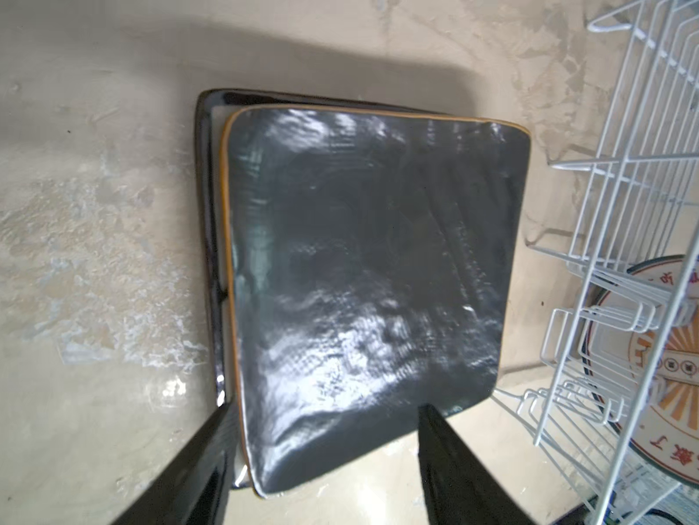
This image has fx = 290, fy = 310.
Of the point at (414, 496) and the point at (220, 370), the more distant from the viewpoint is the point at (414, 496).
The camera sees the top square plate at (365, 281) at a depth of 172 millimeters.
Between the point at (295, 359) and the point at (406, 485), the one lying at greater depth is the point at (406, 485).
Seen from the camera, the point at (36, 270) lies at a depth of 127 millimeters.
